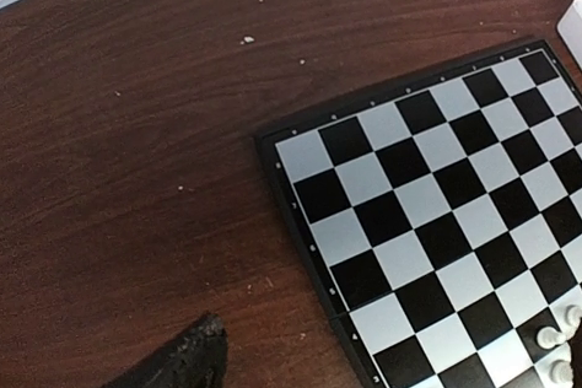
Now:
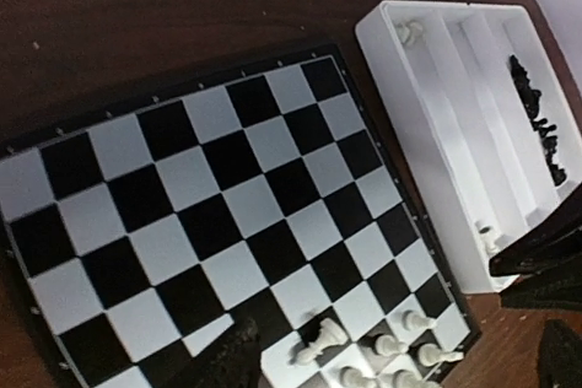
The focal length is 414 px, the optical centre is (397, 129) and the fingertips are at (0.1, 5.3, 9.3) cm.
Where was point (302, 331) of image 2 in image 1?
[534, 270]
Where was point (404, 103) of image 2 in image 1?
out of view
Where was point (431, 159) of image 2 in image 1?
out of view
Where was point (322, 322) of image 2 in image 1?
[551, 263]
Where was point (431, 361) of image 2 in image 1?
out of view
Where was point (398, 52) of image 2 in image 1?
out of view
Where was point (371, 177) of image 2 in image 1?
out of view
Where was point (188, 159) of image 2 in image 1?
[439, 132]
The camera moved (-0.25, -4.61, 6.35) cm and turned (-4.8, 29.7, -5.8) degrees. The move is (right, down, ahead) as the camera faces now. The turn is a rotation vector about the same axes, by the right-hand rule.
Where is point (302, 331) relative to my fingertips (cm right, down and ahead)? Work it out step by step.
In image 1: (534, 270)
Lens distortion: too large to triangulate
Depth ≈ 23.3 cm
Right of the camera ≈ -5.9 cm
Down from the camera ≈ 12.6 cm
Offset = (right, down, depth) − fingertips = (-5.9, 12.6, 23.3) − (0.1, 5.3, 9.3) = (-6.0, 7.3, 14.0) cm
Between the fingers? no
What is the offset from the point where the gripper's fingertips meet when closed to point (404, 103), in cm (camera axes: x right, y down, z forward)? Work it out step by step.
In image 1: out of view, so can't triangulate
Depth ≈ 34.4 cm
Right of the camera = (x − centre x) × depth ÷ focal length = (404 − 397) × 34.4 ÷ 414 = 0.6 cm
Down from the camera = (y − centre y) × depth ÷ focal length = (103 − 129) × 34.4 ÷ 414 = -2.2 cm
Offset = (right, down, depth) − fingertips = (0.6, -2.2, 34.4) − (0.1, 5.3, 9.3) = (0.5, -7.5, 25.1) cm
Between the fingers? no
